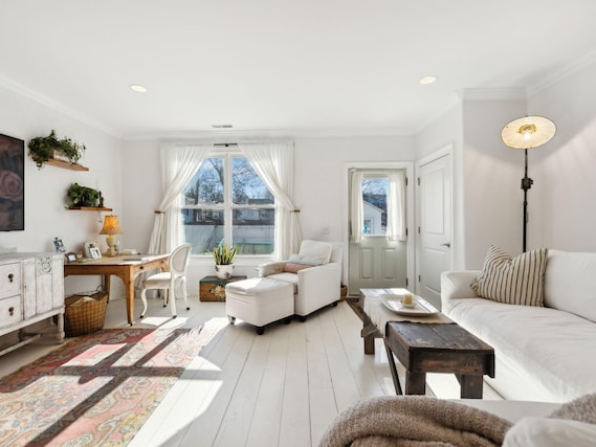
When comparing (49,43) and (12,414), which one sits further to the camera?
(49,43)

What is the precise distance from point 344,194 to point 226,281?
213cm

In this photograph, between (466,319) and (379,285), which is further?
(379,285)

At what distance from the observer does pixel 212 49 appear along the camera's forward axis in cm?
223

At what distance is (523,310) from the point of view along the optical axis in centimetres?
210

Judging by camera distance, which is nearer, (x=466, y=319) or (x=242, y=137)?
(x=466, y=319)

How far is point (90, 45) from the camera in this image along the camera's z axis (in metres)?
2.12

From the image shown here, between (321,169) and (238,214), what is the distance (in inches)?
57.3

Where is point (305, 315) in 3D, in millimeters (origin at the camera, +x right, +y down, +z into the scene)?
(76, 1034, 3239)

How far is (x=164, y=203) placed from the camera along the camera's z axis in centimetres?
430

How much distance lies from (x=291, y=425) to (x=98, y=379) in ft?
4.85

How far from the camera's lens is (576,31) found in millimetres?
2172

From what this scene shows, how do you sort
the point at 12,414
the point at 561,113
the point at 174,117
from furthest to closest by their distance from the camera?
the point at 174,117, the point at 561,113, the point at 12,414

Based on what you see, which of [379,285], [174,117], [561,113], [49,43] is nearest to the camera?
[49,43]

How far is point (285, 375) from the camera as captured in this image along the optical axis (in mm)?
2131

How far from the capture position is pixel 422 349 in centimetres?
143

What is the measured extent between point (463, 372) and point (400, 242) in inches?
122

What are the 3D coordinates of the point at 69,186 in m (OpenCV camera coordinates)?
(-2.76, -0.44, 3.36)

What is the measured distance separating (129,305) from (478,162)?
4055mm

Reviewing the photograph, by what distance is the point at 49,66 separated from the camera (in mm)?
2406

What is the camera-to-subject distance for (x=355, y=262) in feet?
14.6

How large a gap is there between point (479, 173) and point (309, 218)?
7.17 ft

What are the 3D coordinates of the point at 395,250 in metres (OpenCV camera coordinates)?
(1.46, 0.41, 4.42)
